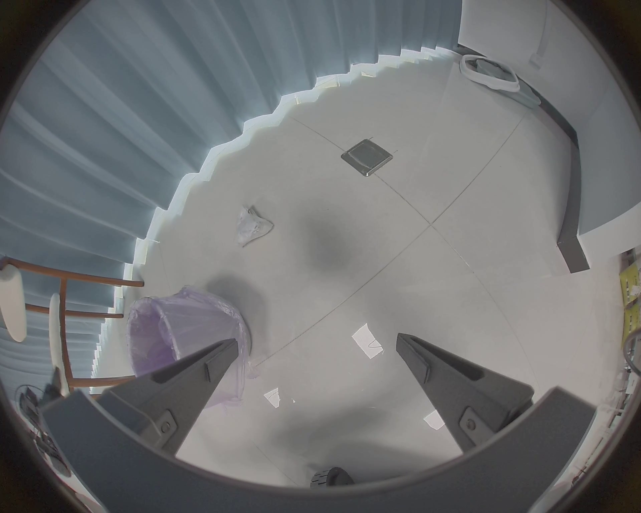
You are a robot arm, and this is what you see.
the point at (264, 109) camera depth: 56 centimeters
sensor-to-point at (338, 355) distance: 37 centimeters
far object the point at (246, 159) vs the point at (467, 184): The point at (246, 159)
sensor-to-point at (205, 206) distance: 57 centimeters
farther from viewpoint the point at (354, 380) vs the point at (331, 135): The point at (331, 135)
